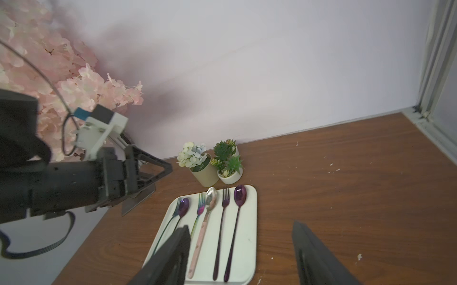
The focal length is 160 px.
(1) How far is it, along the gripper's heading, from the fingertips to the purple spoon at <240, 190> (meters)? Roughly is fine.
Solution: about 0.28 m
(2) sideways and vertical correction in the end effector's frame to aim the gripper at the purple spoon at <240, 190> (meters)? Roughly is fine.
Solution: right: 0.01 m, then down: 0.22 m
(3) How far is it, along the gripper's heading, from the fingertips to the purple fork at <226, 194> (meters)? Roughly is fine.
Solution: about 0.30 m
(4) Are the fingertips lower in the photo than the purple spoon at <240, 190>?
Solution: yes
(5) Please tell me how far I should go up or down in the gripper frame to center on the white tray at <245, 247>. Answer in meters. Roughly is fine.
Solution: down: 0.27 m
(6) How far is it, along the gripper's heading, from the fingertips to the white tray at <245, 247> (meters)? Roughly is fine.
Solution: about 0.16 m
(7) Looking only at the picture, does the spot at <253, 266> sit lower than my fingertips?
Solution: yes
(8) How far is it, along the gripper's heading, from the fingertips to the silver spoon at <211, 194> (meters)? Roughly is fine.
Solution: about 0.30 m
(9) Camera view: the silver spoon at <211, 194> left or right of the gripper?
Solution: left
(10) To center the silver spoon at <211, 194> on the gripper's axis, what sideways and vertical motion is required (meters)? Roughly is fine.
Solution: left: 0.08 m, then down: 0.25 m
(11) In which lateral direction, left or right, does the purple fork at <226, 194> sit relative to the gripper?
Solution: left
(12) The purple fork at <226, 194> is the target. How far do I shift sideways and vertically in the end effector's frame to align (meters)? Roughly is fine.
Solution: left: 0.03 m, then down: 0.25 m
